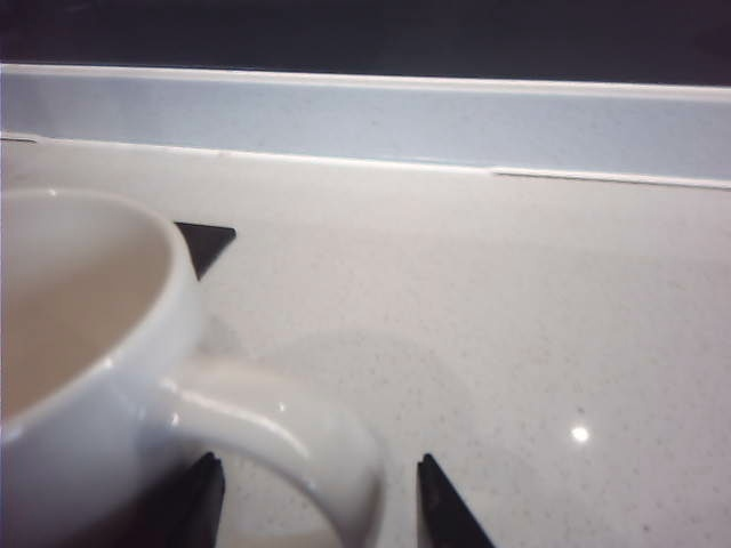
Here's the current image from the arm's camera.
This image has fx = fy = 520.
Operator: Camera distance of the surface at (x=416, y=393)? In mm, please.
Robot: 190 mm
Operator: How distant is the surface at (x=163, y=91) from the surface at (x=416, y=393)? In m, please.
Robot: 0.30 m
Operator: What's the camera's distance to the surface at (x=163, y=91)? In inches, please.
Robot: 15 in
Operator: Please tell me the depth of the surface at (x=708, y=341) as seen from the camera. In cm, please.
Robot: 21 cm
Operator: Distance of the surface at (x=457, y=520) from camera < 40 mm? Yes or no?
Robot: No
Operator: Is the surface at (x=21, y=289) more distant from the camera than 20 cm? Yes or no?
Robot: No
